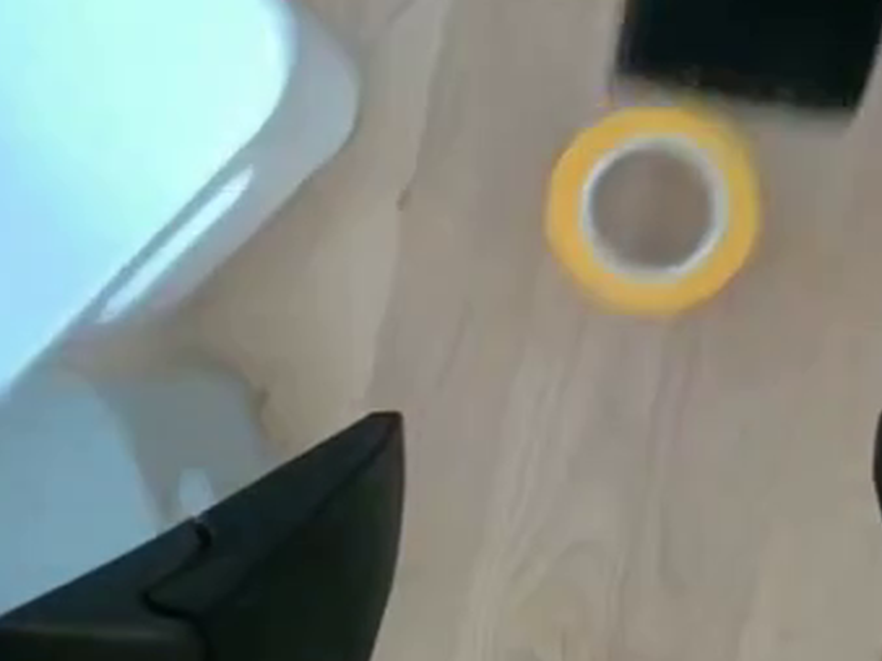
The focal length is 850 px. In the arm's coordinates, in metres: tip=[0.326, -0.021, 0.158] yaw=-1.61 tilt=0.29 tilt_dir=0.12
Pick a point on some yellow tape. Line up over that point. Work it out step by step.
Yellow tape: at (651, 292)
Spot straight below the gripper: (617, 321)
Gap right in the picture ≈ 0.010 m
Gap up in the picture ≈ 0.010 m
Picture right, in the arm's axes = (cos(yaw), sin(yaw)) = (cos(-1.61), sin(-1.61)) = (-0.039, -0.999)
Picture up, in the arm's axes = (-sin(yaw), cos(yaw)) = (0.999, -0.039)
Move = gap right * picture right + gap up * picture up = 0.010 * (-0.039, -0.999) + 0.010 * (0.999, -0.039) = (0.010, -0.010) m
New position = tip + move = (0.326, -0.021) + (0.010, -0.010) = (0.336, -0.031) m
Length of the move = sqrt(0.010^2 + (-0.010)^2) = 0.014 m
Already lined up (within 0.02 m)? 0.014 < 0.02, so yes
